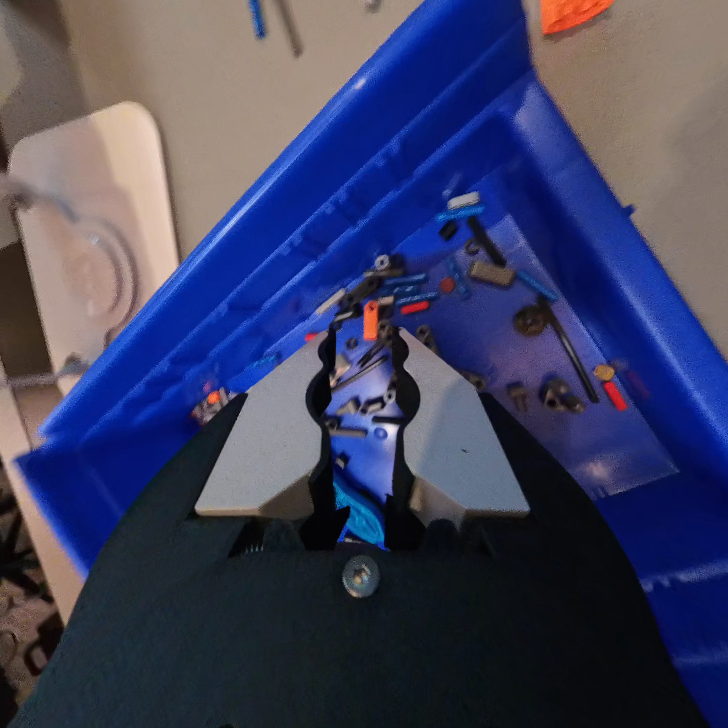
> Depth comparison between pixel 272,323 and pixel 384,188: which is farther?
pixel 272,323
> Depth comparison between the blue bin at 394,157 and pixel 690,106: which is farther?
pixel 690,106
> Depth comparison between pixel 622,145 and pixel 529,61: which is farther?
pixel 622,145
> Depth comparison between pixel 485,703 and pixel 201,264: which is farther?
pixel 201,264
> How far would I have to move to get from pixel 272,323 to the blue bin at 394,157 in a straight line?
10.8 cm
